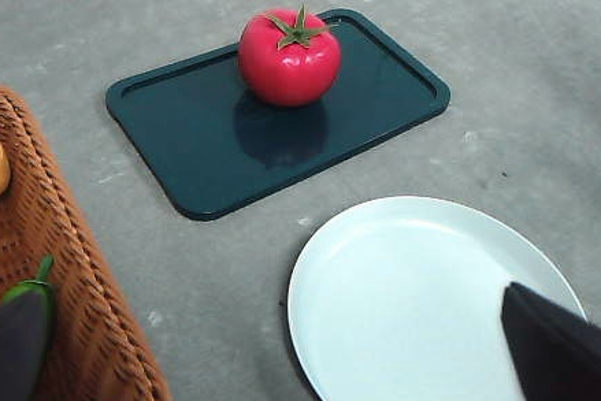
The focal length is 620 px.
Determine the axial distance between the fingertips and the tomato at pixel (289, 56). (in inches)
15 inches.
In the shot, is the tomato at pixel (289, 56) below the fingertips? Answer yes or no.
No.
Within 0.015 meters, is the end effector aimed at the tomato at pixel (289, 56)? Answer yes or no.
no
